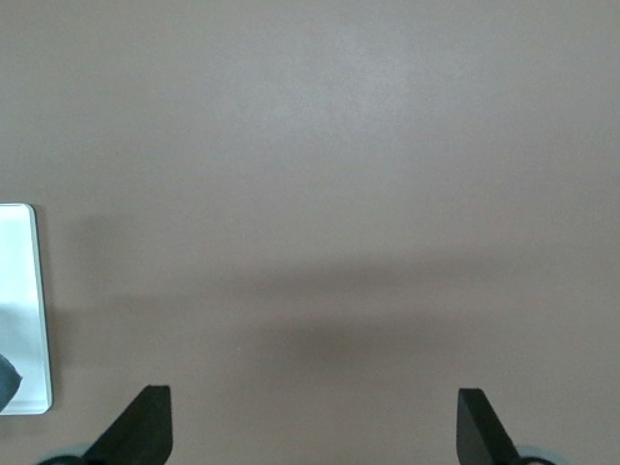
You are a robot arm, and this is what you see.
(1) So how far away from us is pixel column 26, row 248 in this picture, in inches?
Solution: Roughly 21.9 in.
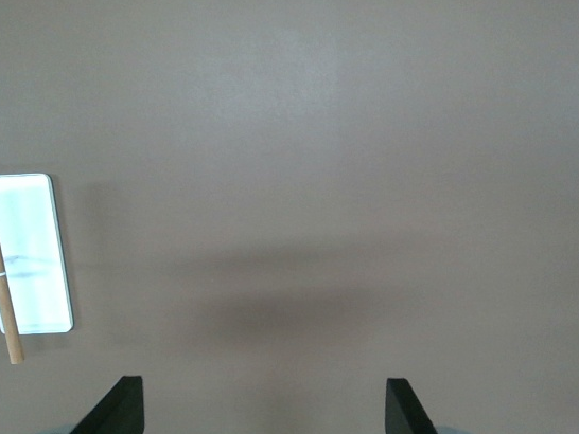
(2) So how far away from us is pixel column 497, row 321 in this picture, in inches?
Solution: Roughly 24.6 in.
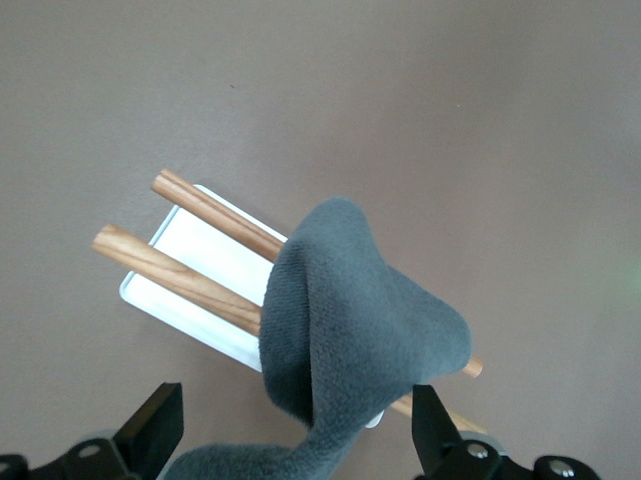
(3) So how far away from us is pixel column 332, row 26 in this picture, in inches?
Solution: Roughly 14.5 in.
